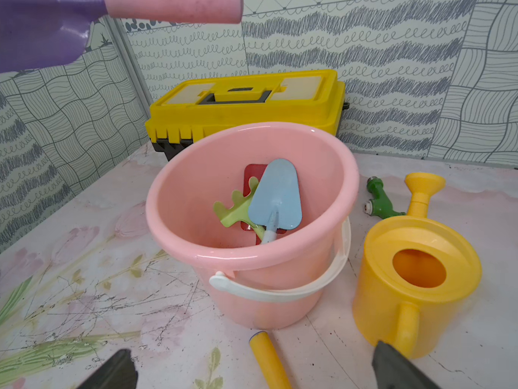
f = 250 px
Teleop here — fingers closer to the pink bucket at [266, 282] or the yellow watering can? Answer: pink bucket
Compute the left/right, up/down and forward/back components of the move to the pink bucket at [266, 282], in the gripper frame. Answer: 1.1 cm right / 5.7 cm down / 10.9 cm forward
